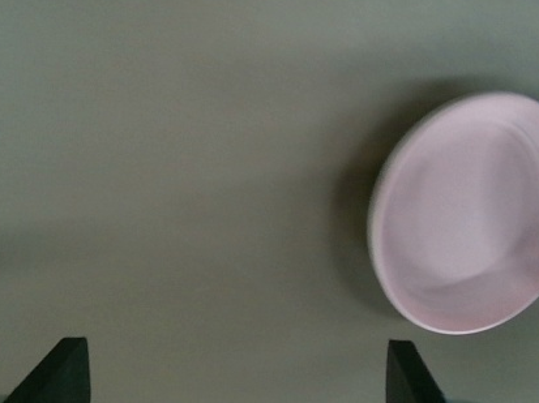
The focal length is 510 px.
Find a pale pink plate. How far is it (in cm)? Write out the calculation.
Location: (457, 206)
Endpoints: (446, 333), (481, 94)
Size in the image = sqrt((481 - 446)^2 + (333 - 94)^2) = 242 px
True size ≈ 18.9 cm
Depth = focal length * true size / size in the image = 510 * 18.9 / 242 = 39.8 cm
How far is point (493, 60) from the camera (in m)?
0.40
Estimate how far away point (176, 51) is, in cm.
34.1
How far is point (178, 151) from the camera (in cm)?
35.6
